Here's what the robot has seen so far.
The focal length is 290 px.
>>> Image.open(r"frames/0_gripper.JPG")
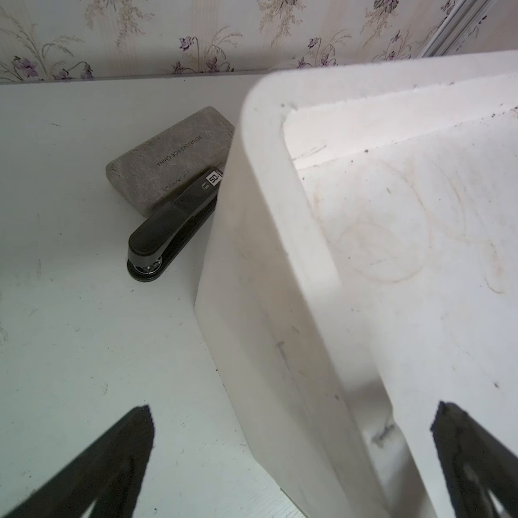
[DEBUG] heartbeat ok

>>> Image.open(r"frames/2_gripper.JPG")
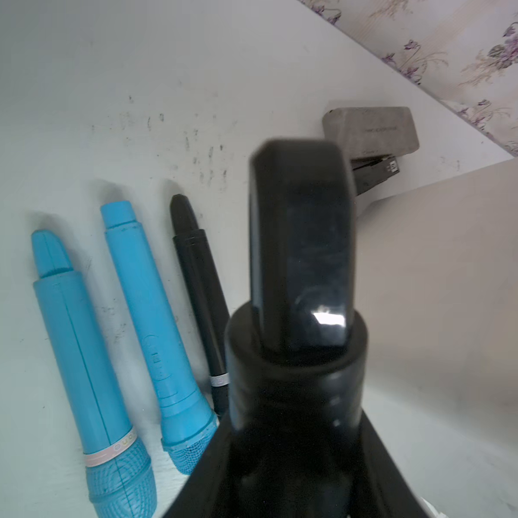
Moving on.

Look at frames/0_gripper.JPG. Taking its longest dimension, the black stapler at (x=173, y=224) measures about 15 cm.
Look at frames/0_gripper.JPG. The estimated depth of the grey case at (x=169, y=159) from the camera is 34 cm.
